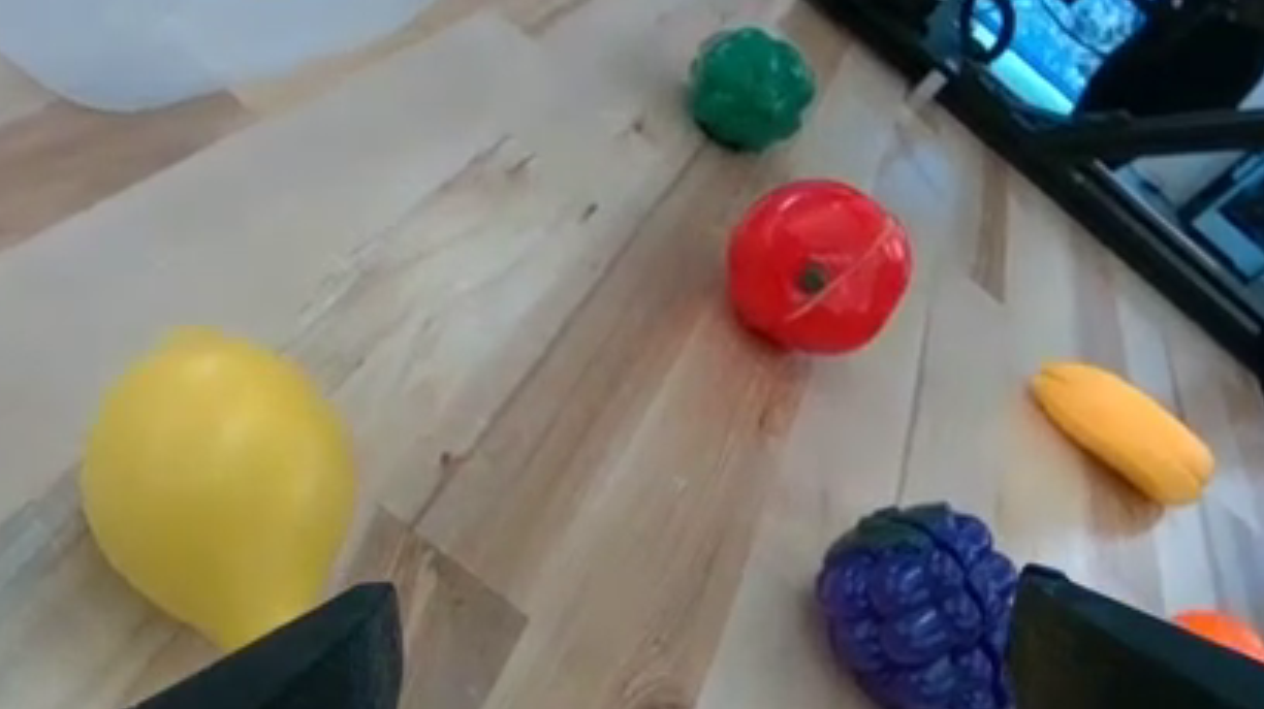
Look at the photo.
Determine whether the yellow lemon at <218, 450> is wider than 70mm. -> No
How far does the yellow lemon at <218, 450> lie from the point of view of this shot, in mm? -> 154mm
